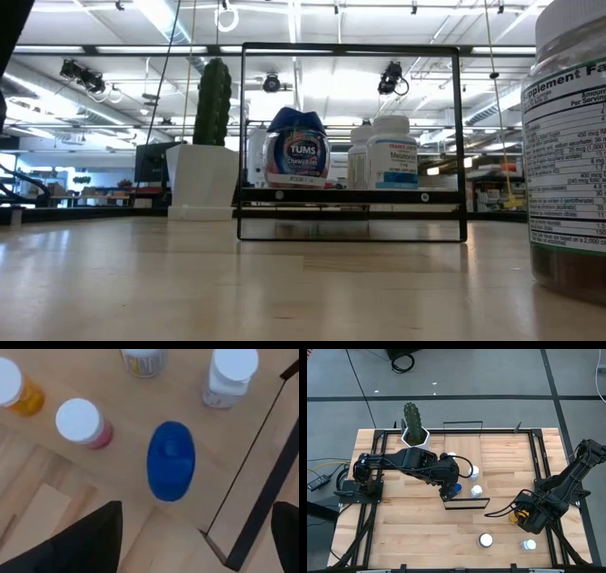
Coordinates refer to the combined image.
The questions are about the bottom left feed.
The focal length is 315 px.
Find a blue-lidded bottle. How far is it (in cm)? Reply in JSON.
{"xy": [171, 460], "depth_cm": 25.6}
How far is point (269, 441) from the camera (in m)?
0.400
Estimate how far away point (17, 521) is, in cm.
38.5
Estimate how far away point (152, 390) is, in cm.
35.3
